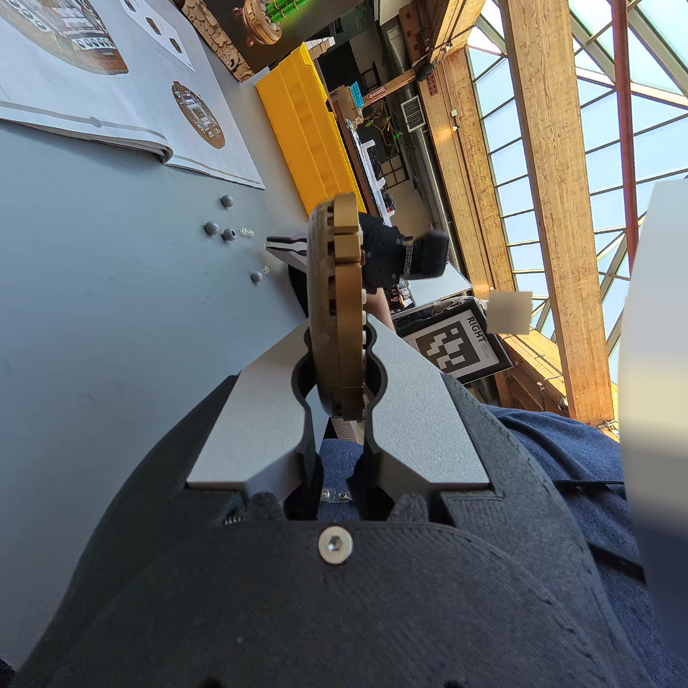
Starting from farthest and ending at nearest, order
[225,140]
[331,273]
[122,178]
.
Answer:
[225,140]
[122,178]
[331,273]

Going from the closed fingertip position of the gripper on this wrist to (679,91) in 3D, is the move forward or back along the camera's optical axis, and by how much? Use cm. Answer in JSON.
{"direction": "forward", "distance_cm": 428.9}

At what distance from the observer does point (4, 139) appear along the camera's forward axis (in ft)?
0.375

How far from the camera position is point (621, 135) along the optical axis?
11.751ft

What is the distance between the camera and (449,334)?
3.021ft

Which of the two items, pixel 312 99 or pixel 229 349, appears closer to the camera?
pixel 229 349

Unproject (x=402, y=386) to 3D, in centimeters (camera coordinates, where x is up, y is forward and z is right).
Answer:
(-1.3, 9.0, 1.8)

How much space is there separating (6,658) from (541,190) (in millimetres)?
5091

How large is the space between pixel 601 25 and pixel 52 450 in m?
7.953

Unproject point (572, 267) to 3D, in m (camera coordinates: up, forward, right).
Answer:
(1.094, 4.147, 3.277)

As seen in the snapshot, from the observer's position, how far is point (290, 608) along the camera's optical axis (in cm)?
4.3

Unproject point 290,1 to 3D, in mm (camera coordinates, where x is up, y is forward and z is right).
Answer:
(403, 340, -63)

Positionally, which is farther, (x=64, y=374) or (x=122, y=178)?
(x=122, y=178)

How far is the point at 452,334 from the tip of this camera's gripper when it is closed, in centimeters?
84.0

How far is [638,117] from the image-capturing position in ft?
15.778

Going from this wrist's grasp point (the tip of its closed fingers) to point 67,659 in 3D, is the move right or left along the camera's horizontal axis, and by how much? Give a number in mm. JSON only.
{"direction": "left", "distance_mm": 37}

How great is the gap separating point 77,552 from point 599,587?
143 mm

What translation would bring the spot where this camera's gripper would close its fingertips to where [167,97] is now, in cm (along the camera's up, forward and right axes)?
(18.2, 7.8, -14.0)

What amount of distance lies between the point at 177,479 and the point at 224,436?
0.013 metres

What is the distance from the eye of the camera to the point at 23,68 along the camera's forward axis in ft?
0.407

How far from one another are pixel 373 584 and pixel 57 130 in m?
0.211

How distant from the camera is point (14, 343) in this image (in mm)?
98

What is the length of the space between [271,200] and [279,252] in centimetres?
13.9

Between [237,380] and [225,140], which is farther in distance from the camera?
[225,140]

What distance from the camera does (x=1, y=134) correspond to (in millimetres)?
114

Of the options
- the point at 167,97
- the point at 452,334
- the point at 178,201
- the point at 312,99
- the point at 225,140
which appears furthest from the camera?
the point at 452,334

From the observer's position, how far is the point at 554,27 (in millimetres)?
3208
